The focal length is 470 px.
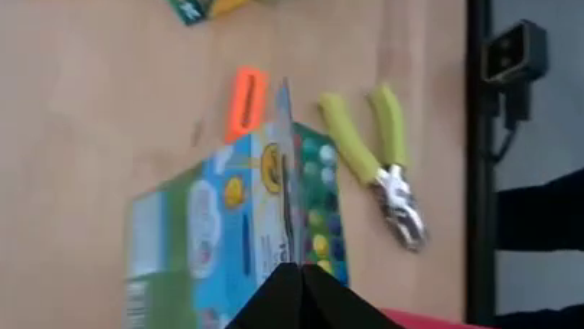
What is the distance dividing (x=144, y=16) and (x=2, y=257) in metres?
0.19

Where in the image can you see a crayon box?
(205,240)

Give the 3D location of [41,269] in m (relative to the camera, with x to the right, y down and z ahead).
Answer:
(-0.148, 0.061, 0.258)

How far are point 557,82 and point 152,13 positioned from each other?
76.36 inches

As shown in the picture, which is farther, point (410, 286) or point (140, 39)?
point (410, 286)

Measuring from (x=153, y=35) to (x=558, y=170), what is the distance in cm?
178.0

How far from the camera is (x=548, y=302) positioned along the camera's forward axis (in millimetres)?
1467

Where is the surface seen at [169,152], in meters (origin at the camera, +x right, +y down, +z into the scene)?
(-0.083, -0.008, 0.313)

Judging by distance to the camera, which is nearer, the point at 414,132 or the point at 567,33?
the point at 414,132

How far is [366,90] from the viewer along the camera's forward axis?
1.311ft

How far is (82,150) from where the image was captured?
29.0 cm

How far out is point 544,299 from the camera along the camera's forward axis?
1.46 m

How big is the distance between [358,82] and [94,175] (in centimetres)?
22.3

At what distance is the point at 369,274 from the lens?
1.136ft

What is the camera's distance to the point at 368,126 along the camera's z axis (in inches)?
15.29

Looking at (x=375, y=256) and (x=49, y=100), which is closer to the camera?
(x=49, y=100)

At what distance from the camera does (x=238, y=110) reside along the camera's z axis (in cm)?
33.3

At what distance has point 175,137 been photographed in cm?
31.8
